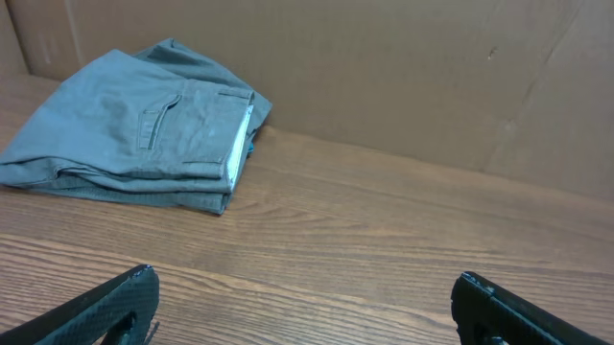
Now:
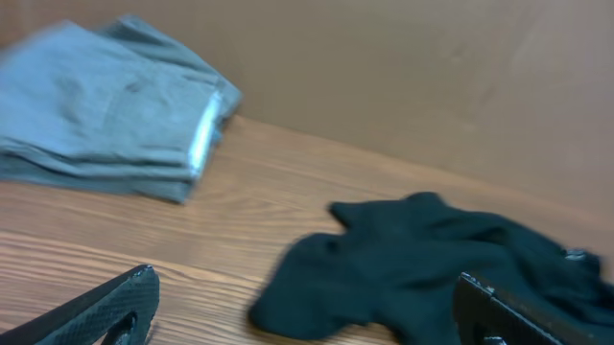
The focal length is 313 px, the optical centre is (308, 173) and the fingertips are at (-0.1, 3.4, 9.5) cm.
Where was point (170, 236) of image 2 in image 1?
[210, 246]
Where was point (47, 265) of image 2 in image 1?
[102, 276]
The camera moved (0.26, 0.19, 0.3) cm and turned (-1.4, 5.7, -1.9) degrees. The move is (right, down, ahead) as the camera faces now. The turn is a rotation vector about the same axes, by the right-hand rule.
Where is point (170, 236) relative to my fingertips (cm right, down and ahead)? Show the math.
Match in image 1: (210, 246)
Lens distortion: small
Corrected for the turn = (210, 246) rotated by (1.4, -5.7, 1.9) degrees = (173, 237)
Parallax in x = 173 − 170 = 3 px, too small to triangulate
Depth by eye ≈ 30.8 cm
Right of the camera = (x − centre x) × depth ÷ focal length = (170 − 308) × 30.8 ÷ 313 = -13.6 cm
Down from the camera = (y − centre y) × depth ÷ focal length = (236 − 173) × 30.8 ÷ 313 = 6.2 cm
Offset = (right, down, depth) − fingertips = (-13.6, 6.2, 30.8) − (-0.1, 3.4, 9.5) = (-13.5, 2.8, 21.3) cm
Between the fingers? no
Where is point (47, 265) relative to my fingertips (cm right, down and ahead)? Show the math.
Match in image 1: (102, 276)
Lens distortion: small
Corrected for the turn = (102, 276) rotated by (1.4, -5.7, 1.9) degrees = (52, 267)
Parallax in x = 52 − 47 = 5 px, too small to triangulate
Depth by eye ≈ 24.6 cm
Right of the camera ≈ -20.8 cm
Down from the camera ≈ 7.4 cm
Offset = (right, down, depth) − fingertips = (-20.8, 7.4, 24.6) − (-0.1, 3.4, 9.5) = (-20.7, 4.0, 15.1) cm
Between the fingers? no
